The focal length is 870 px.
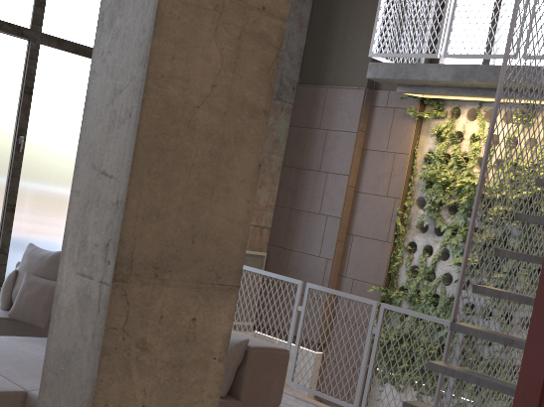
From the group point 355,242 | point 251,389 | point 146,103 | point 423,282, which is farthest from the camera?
point 355,242

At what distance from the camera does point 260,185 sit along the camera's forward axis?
427 inches

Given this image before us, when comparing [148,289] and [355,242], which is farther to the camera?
[355,242]

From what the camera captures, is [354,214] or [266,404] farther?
[354,214]

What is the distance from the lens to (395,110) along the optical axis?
9.97 meters

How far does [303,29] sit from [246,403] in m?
6.82

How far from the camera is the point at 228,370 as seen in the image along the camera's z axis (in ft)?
16.5

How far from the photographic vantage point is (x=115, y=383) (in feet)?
9.22

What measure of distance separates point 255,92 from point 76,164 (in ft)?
2.13

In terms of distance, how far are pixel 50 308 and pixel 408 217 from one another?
4.63 metres

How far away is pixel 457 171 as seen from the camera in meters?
9.35

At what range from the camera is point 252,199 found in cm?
310

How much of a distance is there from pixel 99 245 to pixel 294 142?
820cm

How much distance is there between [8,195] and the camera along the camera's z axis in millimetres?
10240

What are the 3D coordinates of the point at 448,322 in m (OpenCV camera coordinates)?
(1.34, 0.90, 6.54)

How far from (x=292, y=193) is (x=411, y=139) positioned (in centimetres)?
180

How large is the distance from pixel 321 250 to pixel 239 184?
7357 millimetres

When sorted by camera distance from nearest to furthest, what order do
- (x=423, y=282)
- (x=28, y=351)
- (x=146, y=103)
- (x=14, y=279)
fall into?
(x=146, y=103)
(x=28, y=351)
(x=14, y=279)
(x=423, y=282)

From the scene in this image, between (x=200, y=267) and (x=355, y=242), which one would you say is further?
(x=355, y=242)

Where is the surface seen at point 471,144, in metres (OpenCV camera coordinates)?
(2.13, -0.63, 9.32)

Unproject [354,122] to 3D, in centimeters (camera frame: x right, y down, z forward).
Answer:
(96, -93, 1025)

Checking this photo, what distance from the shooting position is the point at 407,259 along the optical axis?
9.68 meters

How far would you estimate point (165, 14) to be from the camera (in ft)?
9.12
